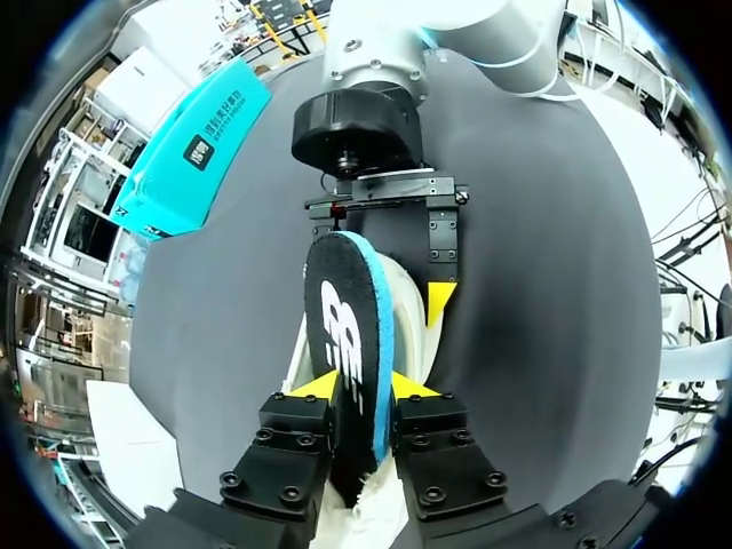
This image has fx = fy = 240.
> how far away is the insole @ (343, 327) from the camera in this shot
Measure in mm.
107 millimetres
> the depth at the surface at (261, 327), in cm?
25 centimetres
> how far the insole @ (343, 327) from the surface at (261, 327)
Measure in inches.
7 inches
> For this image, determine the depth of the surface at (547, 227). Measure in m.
0.18 metres
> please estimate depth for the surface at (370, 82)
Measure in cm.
14 centimetres
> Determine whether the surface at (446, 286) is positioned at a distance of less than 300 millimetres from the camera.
Yes
